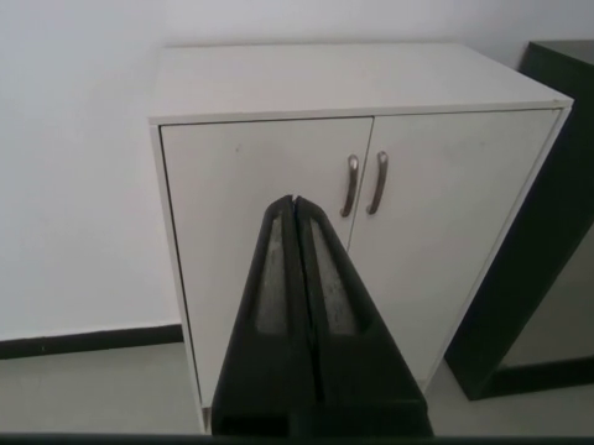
How far away does point (556, 197) sit from the point where this was shot? Tell me briefly. Answer: The camera sees point (556, 197) at a depth of 70.9 centimetres.
Work out how far point (183, 56) is from the camera's viewpoint. Tell me briefly. Answer: Point (183, 56) sits 57.2 centimetres from the camera.
If I'm looking through this camera, how far away is point (180, 215)? Tell me briefly. Answer: From the viewpoint of this photo, point (180, 215) is 46.3 centimetres away.
How far from the camera would you say point (564, 267) is? Tell me briefly. Answer: Seen from the camera, point (564, 267) lies at a depth of 71.0 centimetres.
I need the actual distance from point (108, 176) to point (418, 254), not the on-screen one. Tell me briefly. Answer: The estimated distance from point (418, 254) to point (108, 176) is 55.4 centimetres.
